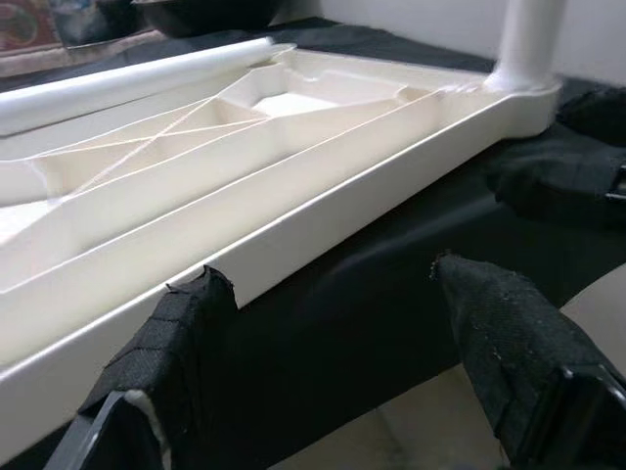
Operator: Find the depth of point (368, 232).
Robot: ~18.4 cm
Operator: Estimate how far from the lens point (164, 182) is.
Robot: ~19.5 cm
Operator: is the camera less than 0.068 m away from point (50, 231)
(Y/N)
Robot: N
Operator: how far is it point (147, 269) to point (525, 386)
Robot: ~12.3 cm
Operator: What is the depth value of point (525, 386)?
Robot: ~6.6 cm
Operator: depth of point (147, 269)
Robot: ~14.2 cm
